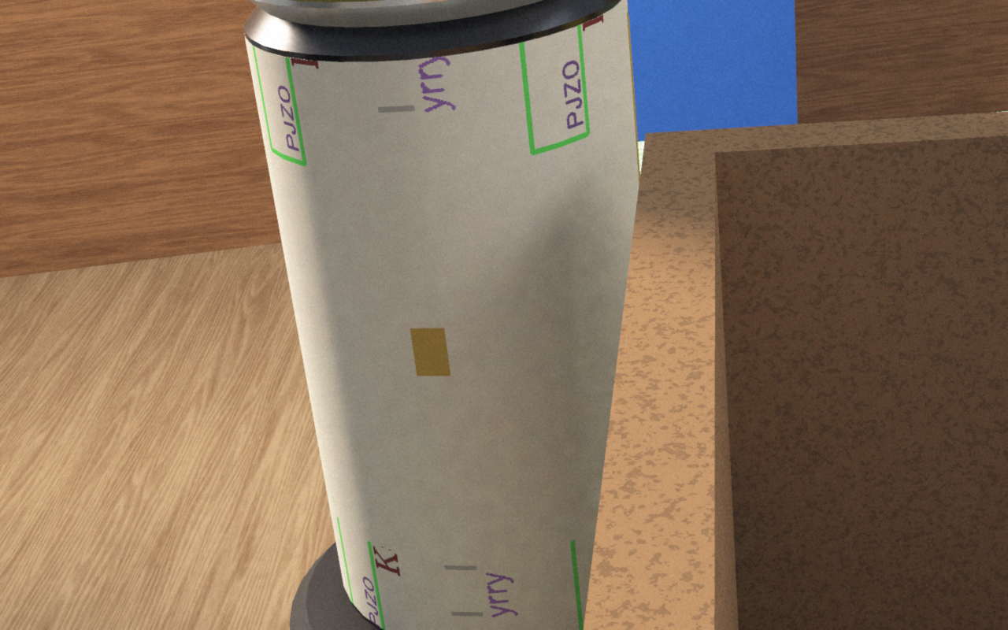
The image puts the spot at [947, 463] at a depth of 25.2 cm.
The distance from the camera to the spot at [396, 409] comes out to 26.4 cm.
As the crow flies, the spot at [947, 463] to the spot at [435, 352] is 8.6 cm.
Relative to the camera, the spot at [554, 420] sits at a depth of 26.5 cm.
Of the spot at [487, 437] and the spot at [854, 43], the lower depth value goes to the spot at [487, 437].
